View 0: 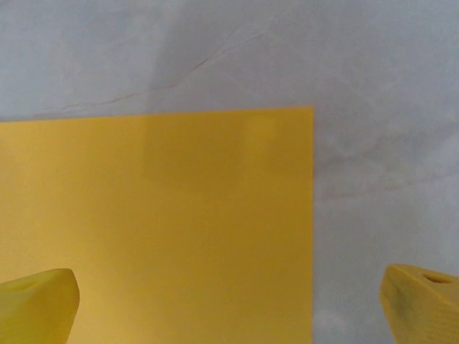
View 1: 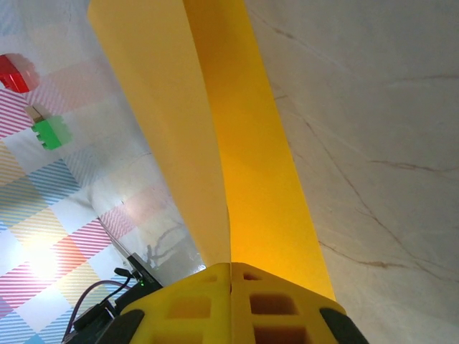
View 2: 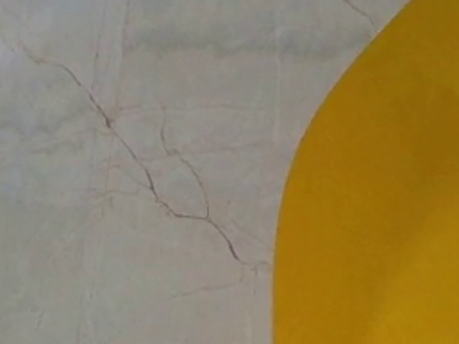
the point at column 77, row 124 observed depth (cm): 17.9
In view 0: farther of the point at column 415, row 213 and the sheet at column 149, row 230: sheet at column 149, row 230
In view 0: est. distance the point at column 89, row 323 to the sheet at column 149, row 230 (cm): 6.3
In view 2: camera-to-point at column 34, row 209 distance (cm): 18.8
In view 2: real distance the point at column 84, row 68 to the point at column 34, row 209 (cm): 3.9
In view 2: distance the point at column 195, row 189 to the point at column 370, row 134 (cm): 4.4
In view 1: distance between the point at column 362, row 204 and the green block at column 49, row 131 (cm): 51.0
